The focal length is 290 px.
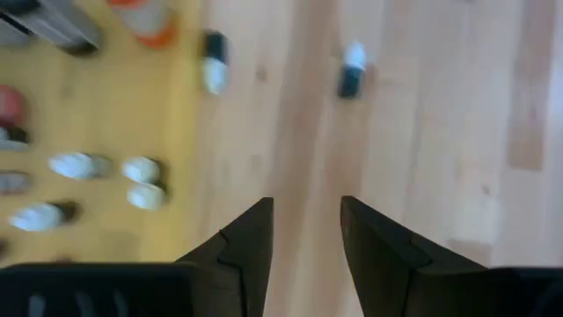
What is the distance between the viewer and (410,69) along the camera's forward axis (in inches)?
10.16

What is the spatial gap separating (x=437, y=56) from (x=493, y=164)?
0.113 metres

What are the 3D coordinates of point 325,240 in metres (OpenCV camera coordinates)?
(0.036, 0.068, 0.243)

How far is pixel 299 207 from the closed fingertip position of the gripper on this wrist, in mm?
134

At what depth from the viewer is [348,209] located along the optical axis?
9.5cm

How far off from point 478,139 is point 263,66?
20.8cm

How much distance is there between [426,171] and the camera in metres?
0.256

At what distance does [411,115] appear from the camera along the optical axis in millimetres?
256

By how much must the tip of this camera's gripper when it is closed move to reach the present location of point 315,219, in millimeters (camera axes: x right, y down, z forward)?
(17, 31, 133)

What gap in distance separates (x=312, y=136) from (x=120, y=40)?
0.584ft

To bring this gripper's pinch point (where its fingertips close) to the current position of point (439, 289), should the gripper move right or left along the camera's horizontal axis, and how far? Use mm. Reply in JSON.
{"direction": "right", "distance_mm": 17}

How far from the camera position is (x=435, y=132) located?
10.16 inches

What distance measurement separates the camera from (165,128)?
0.764ft

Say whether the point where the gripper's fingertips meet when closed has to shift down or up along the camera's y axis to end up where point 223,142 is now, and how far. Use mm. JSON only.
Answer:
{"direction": "up", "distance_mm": 35}

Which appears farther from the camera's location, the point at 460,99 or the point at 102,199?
the point at 460,99

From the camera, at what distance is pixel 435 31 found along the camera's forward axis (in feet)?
0.860

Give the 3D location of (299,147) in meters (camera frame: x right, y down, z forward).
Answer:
(0.014, -0.012, 0.244)

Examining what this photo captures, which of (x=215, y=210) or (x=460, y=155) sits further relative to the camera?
(x=460, y=155)

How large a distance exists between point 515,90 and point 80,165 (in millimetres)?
376

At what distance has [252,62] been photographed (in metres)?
0.243

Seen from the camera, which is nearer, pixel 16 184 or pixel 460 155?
pixel 16 184

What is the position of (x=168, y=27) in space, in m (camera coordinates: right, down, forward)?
(-0.093, -0.108, 0.229)

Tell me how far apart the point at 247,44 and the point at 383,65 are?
4.82 inches

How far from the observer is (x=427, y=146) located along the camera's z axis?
25.7cm

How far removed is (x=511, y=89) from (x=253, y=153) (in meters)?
0.251
